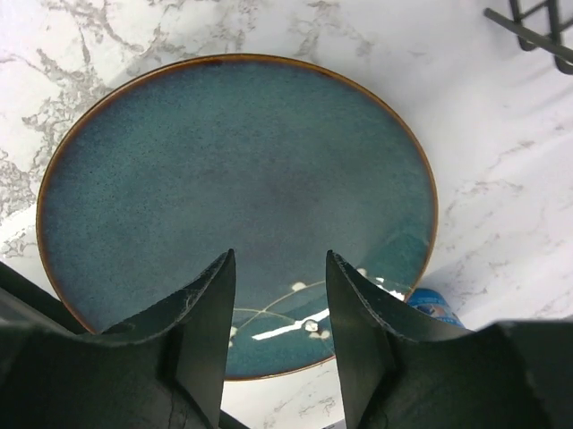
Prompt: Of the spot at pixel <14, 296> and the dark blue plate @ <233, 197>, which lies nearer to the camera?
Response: The dark blue plate @ <233, 197>.

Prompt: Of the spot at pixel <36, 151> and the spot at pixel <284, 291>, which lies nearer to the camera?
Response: The spot at pixel <36, 151>.

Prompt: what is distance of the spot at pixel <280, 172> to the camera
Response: 19.1 centimeters.

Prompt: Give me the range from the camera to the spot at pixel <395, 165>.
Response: 18.2 centimeters.

